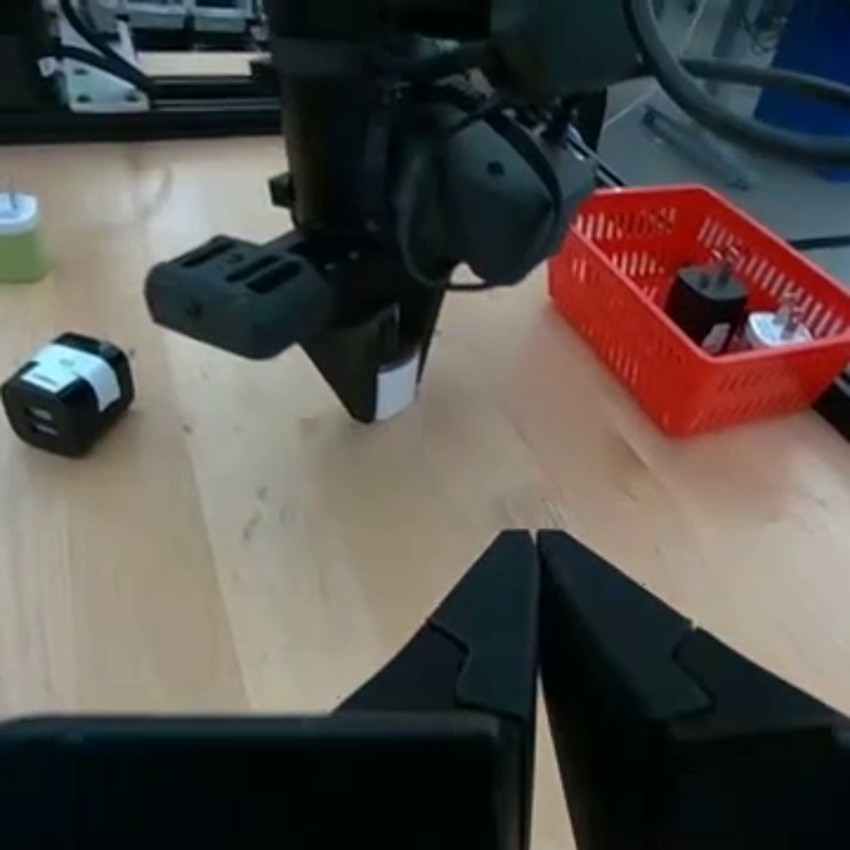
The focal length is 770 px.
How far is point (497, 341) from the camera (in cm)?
40.1
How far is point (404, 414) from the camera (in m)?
0.349
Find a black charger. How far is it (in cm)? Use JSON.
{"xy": [67, 397], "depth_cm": 28.6}
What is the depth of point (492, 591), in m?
0.082
